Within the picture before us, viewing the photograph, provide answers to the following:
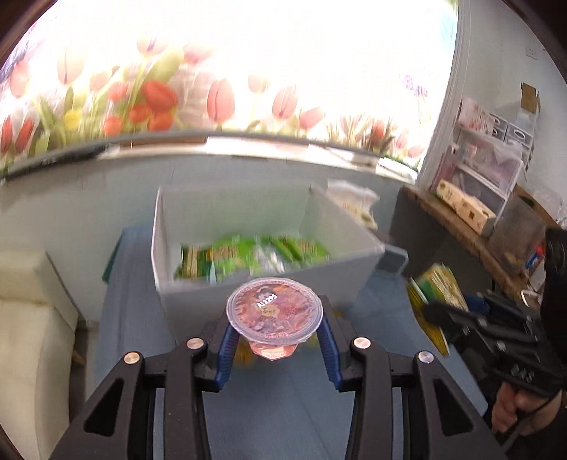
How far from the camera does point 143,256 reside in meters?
0.331

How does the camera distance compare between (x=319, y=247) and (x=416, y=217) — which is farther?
(x=416, y=217)

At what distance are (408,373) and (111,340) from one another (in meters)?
0.316

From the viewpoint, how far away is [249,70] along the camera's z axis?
1.203ft

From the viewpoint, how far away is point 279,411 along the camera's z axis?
18.5 centimetres

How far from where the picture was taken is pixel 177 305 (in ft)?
0.575

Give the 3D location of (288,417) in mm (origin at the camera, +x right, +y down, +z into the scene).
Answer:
(7, 208, 180)

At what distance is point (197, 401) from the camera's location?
0.049 metres

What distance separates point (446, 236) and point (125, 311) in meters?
1.527

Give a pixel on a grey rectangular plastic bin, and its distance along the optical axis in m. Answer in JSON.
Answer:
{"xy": [199, 304], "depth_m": 0.187}

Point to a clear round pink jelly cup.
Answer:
[274,312]

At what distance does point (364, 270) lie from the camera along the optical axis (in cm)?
29.2

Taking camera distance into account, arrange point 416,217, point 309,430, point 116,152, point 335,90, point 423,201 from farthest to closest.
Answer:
point 416,217 > point 423,201 > point 335,90 > point 116,152 > point 309,430

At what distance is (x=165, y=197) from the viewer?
1.025 feet

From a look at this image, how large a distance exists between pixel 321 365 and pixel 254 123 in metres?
0.477

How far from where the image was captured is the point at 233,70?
356 mm

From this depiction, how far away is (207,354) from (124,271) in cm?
32.2

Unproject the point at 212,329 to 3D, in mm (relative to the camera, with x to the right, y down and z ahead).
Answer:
(-33, 46, 93)

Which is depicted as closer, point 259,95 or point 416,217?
point 259,95
